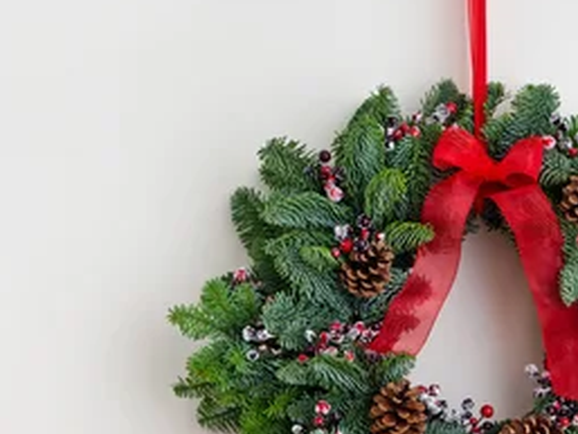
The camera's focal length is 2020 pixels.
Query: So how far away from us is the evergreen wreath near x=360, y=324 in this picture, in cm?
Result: About 184.4 cm.
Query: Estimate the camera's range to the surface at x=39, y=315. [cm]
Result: Approximately 196.9 cm.
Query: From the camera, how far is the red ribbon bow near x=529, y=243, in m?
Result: 1.854 m.
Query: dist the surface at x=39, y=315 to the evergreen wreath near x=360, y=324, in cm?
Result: Roughly 34.3 cm.
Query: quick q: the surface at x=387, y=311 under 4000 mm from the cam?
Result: Yes
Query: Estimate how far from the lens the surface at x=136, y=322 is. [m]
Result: 1.961 m, roughly.
